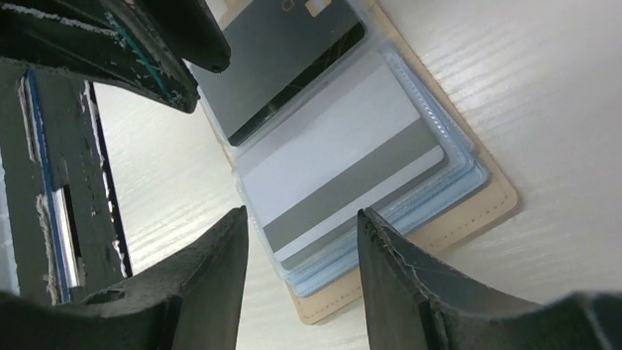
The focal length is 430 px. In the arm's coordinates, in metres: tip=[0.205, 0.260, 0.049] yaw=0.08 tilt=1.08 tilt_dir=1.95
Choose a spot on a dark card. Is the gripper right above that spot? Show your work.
Dark card: at (297, 27)
Going straight down, the gripper lands at: (339, 215)
Error right in the picture ~ -0.021 m
Error up in the picture ~ 0.087 m
Picture right, in the arm's axes = (cos(yaw), sin(yaw)) = (cos(0.08), sin(0.08)) = (0.997, 0.080)
Picture up, in the arm's axes = (-sin(yaw), cos(yaw)) = (-0.080, 0.997)
Move = error right * picture right + error up * picture up = -0.021 * (0.997, 0.080) + 0.087 * (-0.080, 0.997) = (-0.028, 0.085) m
Goal = tip + move = (0.205, 0.260) + (-0.028, 0.085) = (0.177, 0.345) m
Distance to move = sqrt((-0.028)**2 + 0.085**2) = 0.089 m
Lined up (within 0.02 m)? 0.089 >= 0.02, so no
